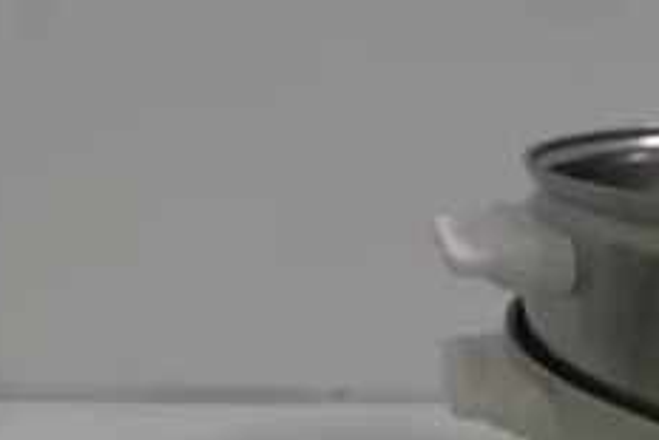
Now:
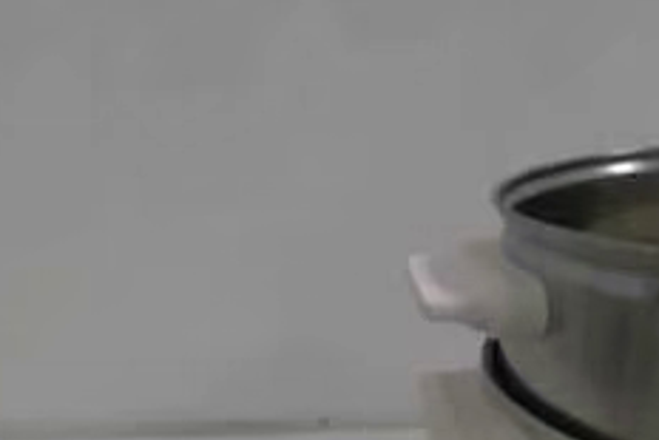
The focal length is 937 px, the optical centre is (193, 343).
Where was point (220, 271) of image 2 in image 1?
[241, 237]
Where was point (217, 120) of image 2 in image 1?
[245, 84]
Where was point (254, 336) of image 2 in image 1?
[272, 304]
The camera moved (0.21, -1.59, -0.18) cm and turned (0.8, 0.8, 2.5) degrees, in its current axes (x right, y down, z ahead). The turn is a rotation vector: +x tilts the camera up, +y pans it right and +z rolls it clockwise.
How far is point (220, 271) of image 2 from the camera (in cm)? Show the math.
In image 1: (241, 237)
Lens distortion: small
Without the rotation = (241, 237) rotated by (-0.8, -0.8, -2.5) degrees = (223, 249)
Disparity in y = 249 − 271 = -22 px
Pixels from centre = 249 − 343 = -94 px
Depth = (focal length × move down − pixels from centre × move ahead) ÷ disparity = (937 × (-1.59) − (-94) × (-0.18)) ÷ (-22) = (-1489.83 − 16.92) ÷ (-22) = -1506.75 ÷ (-22) = 68.5 cm
